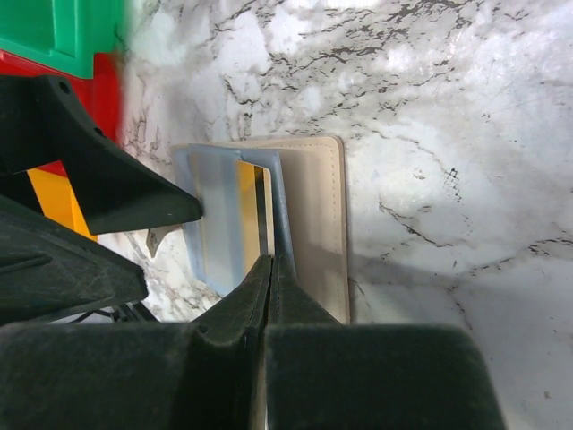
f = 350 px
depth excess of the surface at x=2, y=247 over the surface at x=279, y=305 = 0.034 m.
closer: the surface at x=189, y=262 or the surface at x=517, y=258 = The surface at x=517, y=258.
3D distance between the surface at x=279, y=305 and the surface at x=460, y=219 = 0.063 m.
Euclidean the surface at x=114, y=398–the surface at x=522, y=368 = 0.119 m.
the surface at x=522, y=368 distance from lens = 0.106 m.
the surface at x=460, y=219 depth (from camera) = 0.109 m.
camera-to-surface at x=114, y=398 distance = 0.030 m.
